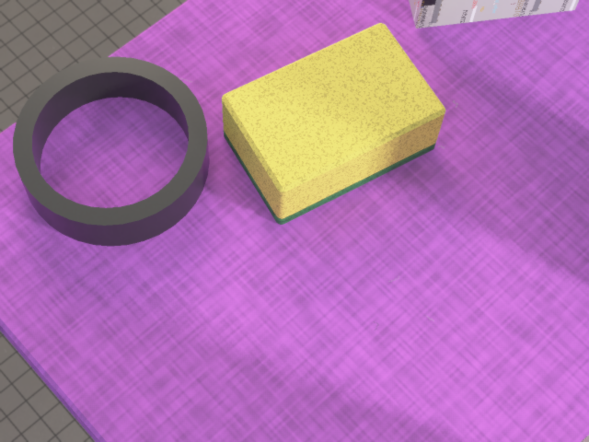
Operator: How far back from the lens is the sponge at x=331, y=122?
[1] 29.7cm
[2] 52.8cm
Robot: [2] 52.8cm
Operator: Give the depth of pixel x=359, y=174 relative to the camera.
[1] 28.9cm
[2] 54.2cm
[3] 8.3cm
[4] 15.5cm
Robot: [2] 54.2cm
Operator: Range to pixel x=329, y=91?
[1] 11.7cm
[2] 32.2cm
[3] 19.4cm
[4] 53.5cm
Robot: [4] 53.5cm
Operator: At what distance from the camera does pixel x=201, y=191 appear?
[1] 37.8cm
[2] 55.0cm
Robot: [2] 55.0cm
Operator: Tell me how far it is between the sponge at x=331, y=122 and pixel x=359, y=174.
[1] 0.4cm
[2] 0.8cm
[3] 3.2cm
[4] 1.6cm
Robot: [3] 3.2cm
